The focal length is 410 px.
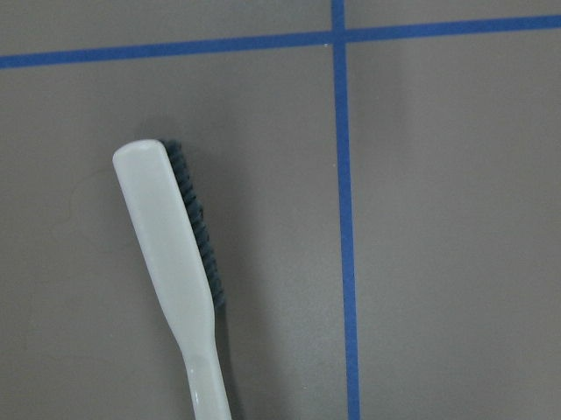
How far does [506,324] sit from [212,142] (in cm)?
28.4

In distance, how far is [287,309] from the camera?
341 mm

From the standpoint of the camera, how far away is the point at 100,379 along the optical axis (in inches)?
14.03

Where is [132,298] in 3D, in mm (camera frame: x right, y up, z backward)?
(-127, -77, -347)

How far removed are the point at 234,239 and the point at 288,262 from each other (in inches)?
1.94

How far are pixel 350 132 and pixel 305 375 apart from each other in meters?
0.21

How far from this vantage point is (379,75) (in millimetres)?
316

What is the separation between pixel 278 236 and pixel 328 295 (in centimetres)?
6.5

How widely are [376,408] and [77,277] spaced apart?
279mm

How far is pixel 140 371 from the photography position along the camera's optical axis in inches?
13.93

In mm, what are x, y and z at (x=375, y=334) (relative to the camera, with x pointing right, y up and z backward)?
(79, -106, -340)

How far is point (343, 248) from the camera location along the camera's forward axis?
0.33 m

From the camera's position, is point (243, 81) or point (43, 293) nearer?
point (243, 81)

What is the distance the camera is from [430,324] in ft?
1.10

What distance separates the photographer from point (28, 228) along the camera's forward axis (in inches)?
13.53

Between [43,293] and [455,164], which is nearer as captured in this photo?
[455,164]

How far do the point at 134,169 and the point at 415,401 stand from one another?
29.5 cm

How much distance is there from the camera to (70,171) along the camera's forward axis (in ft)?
1.10

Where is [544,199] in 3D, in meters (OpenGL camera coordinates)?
(0.209, 0.008, -0.321)

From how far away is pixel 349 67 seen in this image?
12.44 inches
